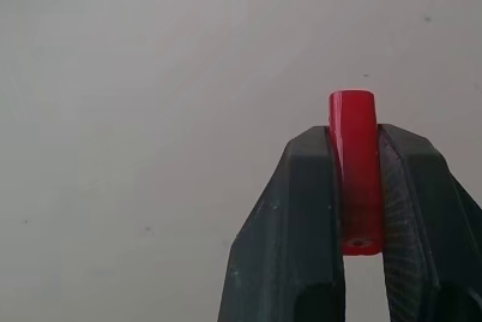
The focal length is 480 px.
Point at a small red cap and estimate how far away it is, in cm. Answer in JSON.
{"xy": [354, 177], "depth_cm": 8.8}
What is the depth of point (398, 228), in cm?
7.5
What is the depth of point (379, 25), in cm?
24.7
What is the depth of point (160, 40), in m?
0.234
